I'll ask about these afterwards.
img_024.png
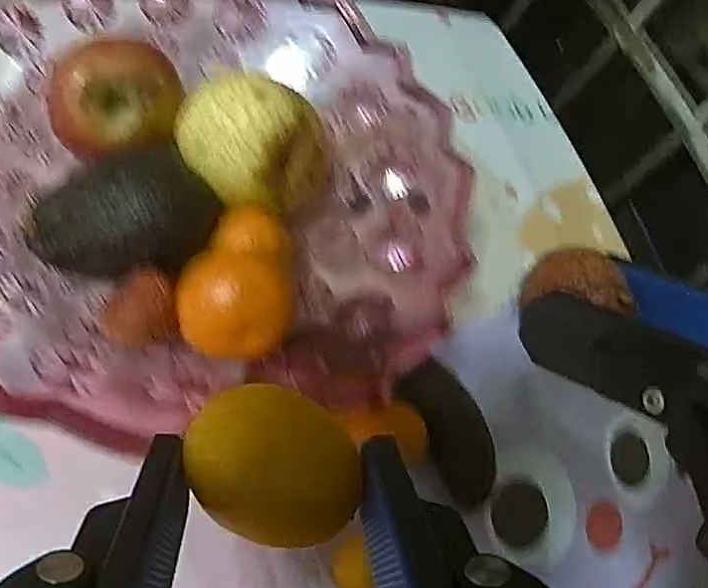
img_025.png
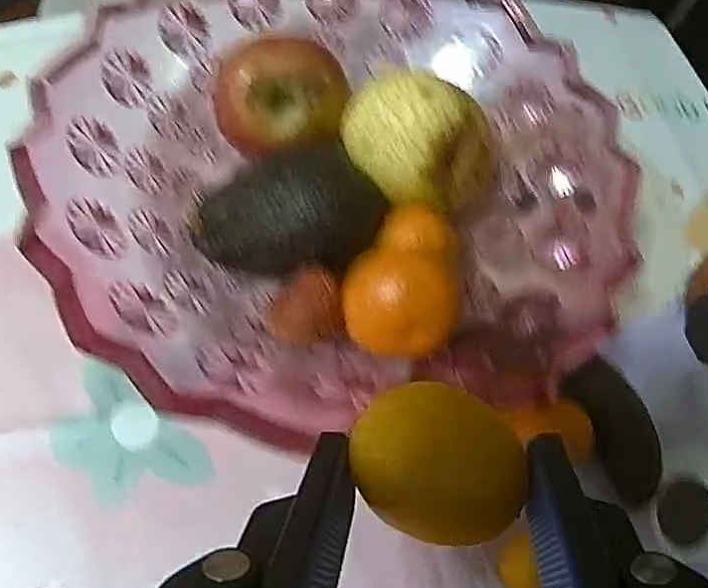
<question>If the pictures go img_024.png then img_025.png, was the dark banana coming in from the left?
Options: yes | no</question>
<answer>yes</answer>
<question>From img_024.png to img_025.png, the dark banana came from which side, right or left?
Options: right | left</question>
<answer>left</answer>
